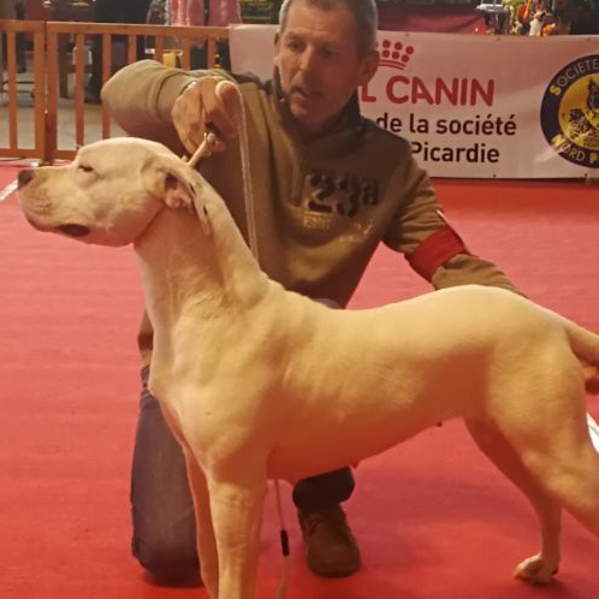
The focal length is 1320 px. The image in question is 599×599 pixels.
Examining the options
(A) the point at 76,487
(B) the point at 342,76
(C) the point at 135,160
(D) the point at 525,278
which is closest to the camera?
(C) the point at 135,160

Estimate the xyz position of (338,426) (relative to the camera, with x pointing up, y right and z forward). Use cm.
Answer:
(-22, 7, 229)

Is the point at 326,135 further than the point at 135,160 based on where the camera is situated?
Yes

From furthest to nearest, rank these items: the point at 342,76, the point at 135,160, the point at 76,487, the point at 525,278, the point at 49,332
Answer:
the point at 525,278 > the point at 49,332 > the point at 76,487 > the point at 342,76 > the point at 135,160

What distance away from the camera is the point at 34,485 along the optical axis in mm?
3350

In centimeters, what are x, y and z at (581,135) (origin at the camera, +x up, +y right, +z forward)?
(107, 183, 852)

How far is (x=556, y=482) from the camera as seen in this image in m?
2.33

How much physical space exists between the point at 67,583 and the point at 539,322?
116 centimetres

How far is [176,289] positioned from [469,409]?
0.58 metres

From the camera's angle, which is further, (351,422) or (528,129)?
(528,129)

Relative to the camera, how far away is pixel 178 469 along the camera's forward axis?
2.86 m

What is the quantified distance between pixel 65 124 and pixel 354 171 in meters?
8.23

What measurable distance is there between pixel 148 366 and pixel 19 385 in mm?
1601

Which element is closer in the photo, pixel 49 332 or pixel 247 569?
pixel 247 569

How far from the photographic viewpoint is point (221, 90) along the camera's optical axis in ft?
7.58

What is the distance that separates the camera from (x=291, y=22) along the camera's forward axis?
2.66 meters

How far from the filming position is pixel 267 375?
2.20 meters

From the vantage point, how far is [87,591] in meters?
2.76

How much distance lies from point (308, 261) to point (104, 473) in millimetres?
982

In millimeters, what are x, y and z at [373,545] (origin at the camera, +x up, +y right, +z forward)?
(-570, 171, 3041)

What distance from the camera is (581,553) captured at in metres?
2.99

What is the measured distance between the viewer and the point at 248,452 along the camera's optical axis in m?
2.21

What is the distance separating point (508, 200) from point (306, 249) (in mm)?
5230
